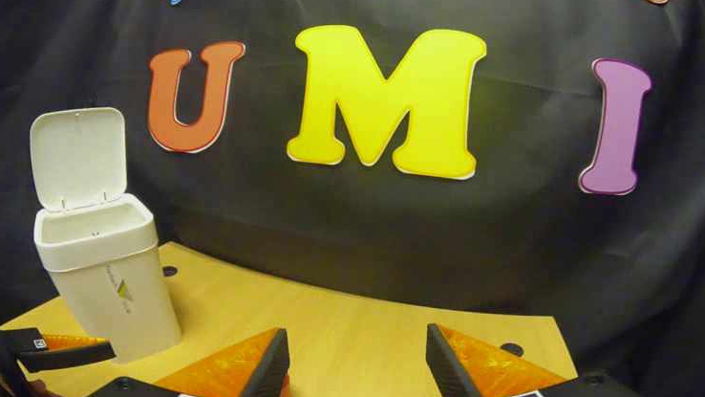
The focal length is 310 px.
| nearest pick (the spot at pixel [253, 172], the spot at pixel [140, 347]) | the spot at pixel [140, 347] |
| nearest pick (the spot at pixel [524, 217], the bin at pixel [104, 275]) | the bin at pixel [104, 275] |
| nearest pick (the desk at pixel [367, 385], the spot at pixel [217, 35]) | the desk at pixel [367, 385] |
| measured distance the desk at pixel [367, 385] to the bin at pixel [104, 275] | 0.448 m |
| depth of the spot at pixel [570, 156] | 0.457 m |
